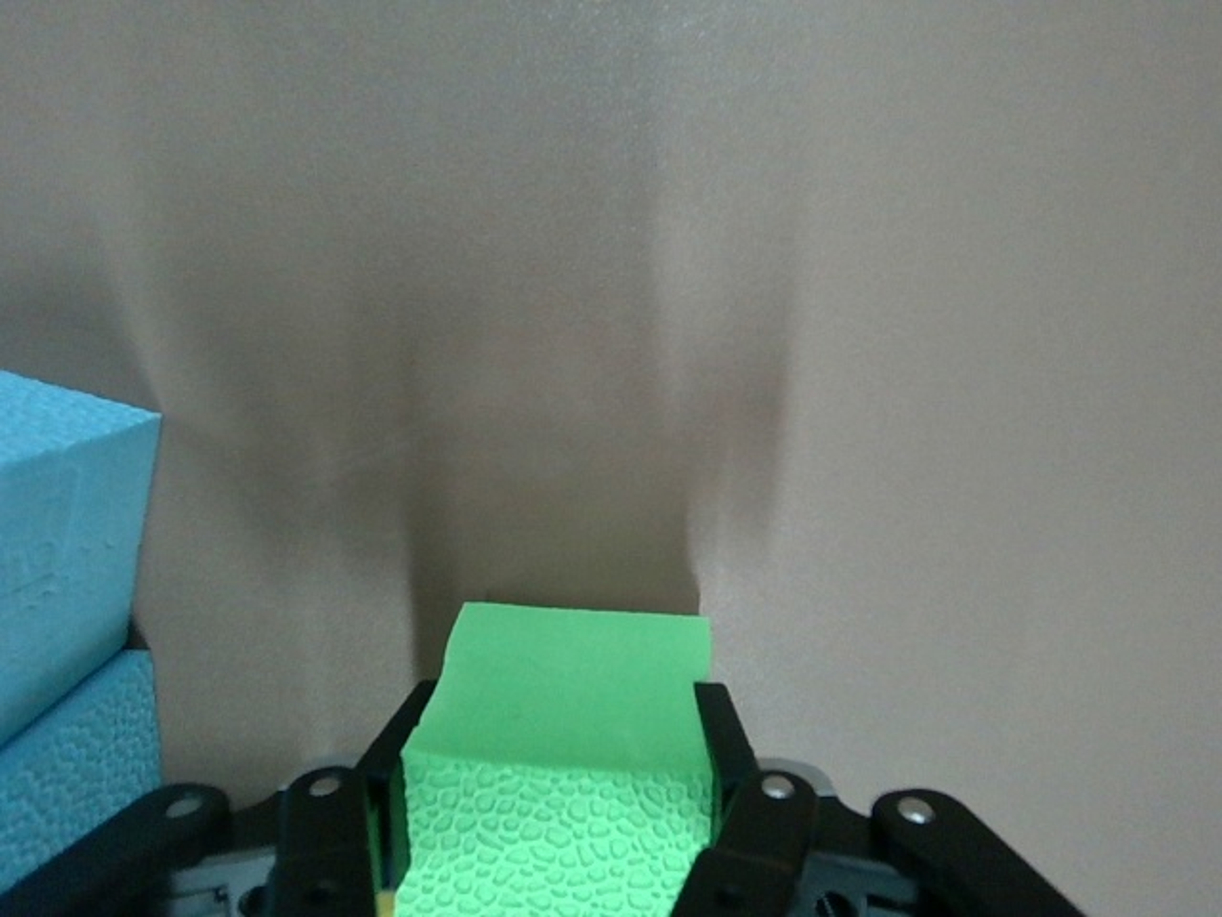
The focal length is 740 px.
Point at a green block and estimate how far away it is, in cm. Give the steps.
Position in the image: (558, 765)
Opposite edges: (403, 758), (712, 773)
Size in pixels = √((712 − 403)² + (773 − 758)²) = 309 px
Actual size ≈ 5.2 cm
Depth = focal length × actual size / size in pixels = 740 × 5.2 / 309 = 12.5 cm
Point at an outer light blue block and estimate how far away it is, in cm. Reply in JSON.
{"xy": [79, 453], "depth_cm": 14.3}
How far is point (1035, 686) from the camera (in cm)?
19.9
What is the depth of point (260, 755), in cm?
19.1
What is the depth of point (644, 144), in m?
0.161
